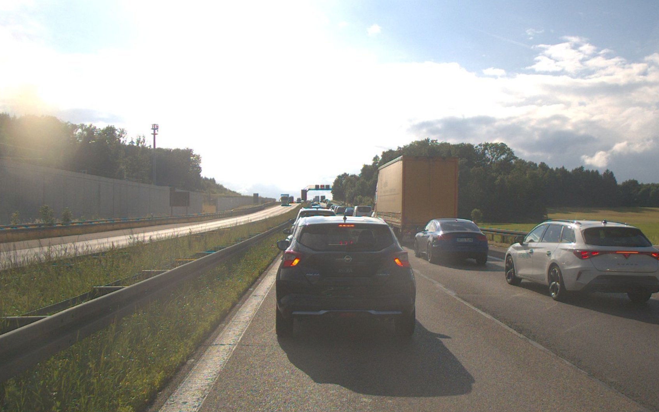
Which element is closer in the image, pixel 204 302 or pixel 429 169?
pixel 204 302

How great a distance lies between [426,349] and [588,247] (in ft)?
16.6

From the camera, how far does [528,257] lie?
1316 centimetres

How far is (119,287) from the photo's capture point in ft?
23.1

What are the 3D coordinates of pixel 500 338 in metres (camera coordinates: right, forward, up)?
(2.11, 7.72, -1.56)

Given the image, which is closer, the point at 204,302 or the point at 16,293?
the point at 16,293

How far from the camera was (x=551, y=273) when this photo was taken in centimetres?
1192

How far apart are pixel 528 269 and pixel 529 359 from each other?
6709mm

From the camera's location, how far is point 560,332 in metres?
8.11

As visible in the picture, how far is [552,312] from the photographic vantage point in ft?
32.2

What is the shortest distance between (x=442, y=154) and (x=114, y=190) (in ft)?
195

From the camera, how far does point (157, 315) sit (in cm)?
753

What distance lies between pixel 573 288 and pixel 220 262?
681cm

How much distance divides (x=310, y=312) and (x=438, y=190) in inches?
857

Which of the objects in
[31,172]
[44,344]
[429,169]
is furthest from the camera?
[31,172]

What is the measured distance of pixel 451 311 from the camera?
9.89 m

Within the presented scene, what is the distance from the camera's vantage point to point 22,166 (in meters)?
54.1

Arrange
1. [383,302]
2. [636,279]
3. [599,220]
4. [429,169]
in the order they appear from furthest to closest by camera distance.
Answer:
[429,169] > [599,220] > [636,279] > [383,302]

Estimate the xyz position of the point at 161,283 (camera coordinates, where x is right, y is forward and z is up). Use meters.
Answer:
(-2.10, 7.97, -0.93)

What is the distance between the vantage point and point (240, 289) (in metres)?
11.9

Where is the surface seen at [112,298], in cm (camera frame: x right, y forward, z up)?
(-203, 596, -82)

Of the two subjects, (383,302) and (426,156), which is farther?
(426,156)

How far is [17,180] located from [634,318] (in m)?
53.5
